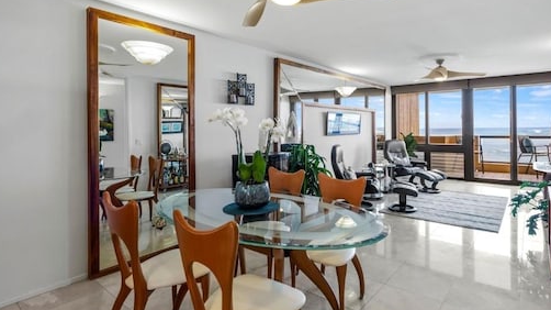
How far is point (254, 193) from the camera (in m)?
2.07
